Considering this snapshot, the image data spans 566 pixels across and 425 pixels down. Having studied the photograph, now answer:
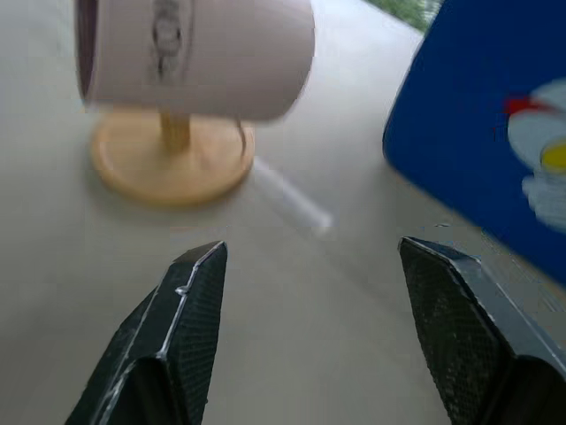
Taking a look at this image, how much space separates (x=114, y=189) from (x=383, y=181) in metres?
0.22

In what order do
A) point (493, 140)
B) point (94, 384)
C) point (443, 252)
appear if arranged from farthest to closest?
point (493, 140) > point (443, 252) > point (94, 384)

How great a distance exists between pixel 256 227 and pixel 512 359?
21.0 cm

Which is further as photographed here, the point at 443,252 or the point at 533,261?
the point at 533,261

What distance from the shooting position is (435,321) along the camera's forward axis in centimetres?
7.7

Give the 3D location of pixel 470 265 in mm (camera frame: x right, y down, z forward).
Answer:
(40, 11, 72)

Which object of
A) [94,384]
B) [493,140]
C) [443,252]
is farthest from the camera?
[493,140]

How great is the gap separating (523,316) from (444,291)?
0.01m

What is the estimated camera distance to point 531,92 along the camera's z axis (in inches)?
8.29

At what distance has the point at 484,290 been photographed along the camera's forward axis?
6.5cm

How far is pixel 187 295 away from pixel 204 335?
12 mm

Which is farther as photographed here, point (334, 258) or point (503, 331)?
point (334, 258)

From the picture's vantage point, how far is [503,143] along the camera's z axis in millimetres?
241

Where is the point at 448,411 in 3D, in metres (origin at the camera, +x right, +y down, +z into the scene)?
(0.035, 0.041, 0.071)

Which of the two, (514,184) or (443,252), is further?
(514,184)

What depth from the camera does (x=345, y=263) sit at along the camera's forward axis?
0.829ft

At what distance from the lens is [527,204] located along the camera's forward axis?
0.838ft

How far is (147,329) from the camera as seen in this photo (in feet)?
0.20

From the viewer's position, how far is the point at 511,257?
0.28 m

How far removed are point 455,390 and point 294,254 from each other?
0.18m

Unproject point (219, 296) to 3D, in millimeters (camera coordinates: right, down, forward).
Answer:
(-15, 21, 89)

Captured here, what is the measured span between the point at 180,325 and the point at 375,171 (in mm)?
281

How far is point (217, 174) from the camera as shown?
268mm
